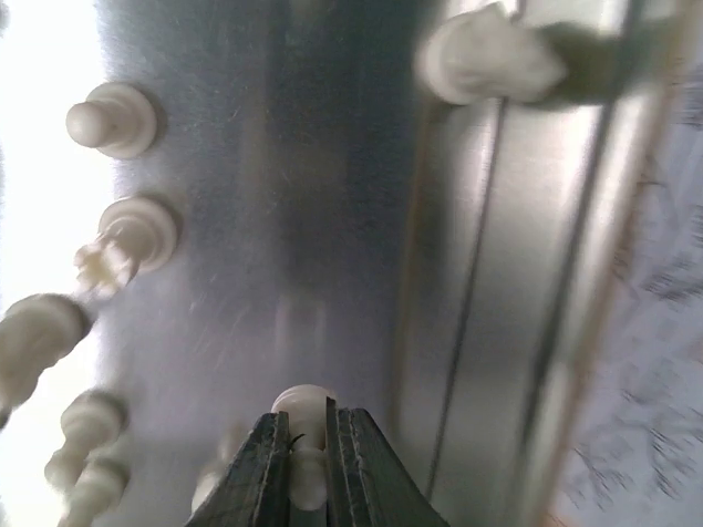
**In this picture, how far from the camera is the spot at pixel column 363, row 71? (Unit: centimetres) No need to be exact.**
approx. 10 centimeters

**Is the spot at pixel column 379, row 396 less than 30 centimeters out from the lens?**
yep

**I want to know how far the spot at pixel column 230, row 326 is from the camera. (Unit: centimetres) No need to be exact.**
approx. 12 centimeters

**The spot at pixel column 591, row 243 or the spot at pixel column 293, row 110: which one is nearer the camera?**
the spot at pixel column 293, row 110

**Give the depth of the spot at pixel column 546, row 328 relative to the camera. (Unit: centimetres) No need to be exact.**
approx. 13 centimeters

